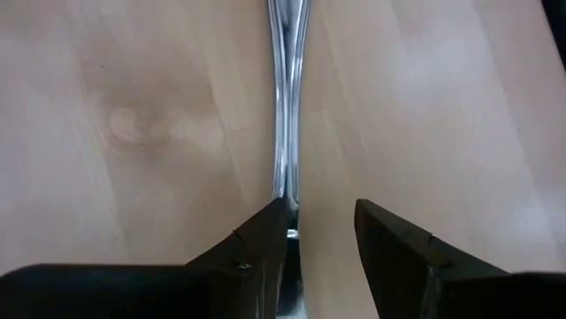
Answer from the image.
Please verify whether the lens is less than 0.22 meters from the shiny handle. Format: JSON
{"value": true}
